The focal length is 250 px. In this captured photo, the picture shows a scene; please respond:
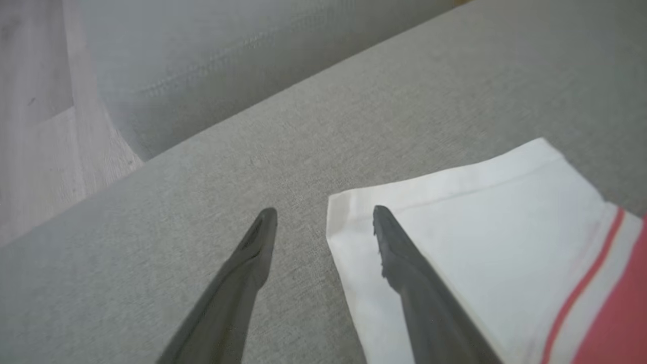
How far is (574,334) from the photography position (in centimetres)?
10.6

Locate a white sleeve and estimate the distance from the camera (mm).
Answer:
[480, 212], 133 mm

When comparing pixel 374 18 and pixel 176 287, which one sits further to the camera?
pixel 374 18

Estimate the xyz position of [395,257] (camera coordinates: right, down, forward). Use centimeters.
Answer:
(2.2, 2.0, 7.8)

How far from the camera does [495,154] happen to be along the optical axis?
0.148 metres

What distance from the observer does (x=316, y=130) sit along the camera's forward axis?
17.7 cm

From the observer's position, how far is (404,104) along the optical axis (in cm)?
17.6

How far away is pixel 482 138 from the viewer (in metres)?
0.154

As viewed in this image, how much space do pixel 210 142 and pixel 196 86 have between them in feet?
0.441

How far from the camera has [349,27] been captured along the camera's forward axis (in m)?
0.319

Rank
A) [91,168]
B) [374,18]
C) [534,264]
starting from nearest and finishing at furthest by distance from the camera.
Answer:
[534,264] < [374,18] < [91,168]

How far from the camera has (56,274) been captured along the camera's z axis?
0.154m

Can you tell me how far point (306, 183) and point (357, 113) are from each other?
67 millimetres

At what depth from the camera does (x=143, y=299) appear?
0.137 m

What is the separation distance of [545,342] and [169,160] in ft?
0.830

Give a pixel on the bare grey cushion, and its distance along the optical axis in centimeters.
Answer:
(202, 177), 17.3 centimeters

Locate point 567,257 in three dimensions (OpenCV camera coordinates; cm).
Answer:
(12.1, 3.2, 11.7)

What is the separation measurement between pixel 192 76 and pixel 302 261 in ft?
0.850

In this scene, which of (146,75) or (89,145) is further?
(89,145)
